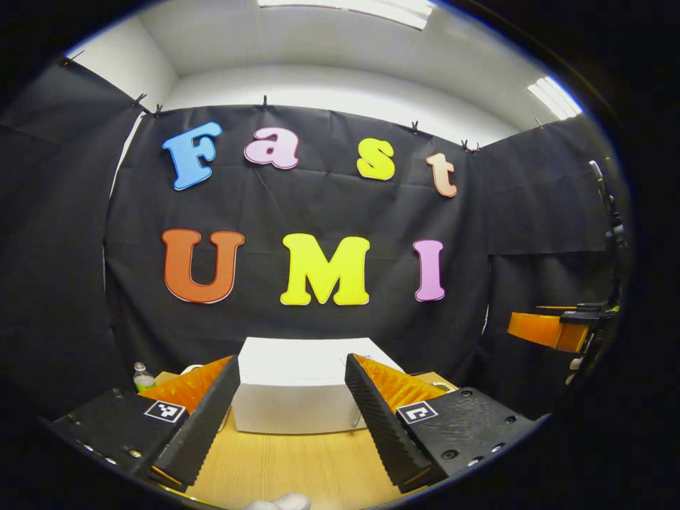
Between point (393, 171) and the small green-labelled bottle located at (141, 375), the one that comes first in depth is the small green-labelled bottle located at (141, 375).
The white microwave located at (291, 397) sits 35.0cm from the camera.
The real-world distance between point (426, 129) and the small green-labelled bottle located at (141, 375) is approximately 159.6cm.
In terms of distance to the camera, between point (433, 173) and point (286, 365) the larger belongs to point (433, 173).
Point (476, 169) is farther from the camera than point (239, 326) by 33.4cm.
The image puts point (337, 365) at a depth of 45.9cm.
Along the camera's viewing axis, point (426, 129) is 99.5cm out.
